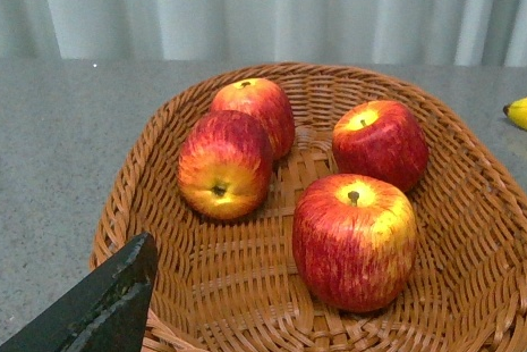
Looking down the gripper's axis, the fingertips are behind the apple basket at [141, 194] by 5.7 inches.
Measured left/right from the fingertips, the apple basket at [141, 194] sits 4.1 inches to the left.
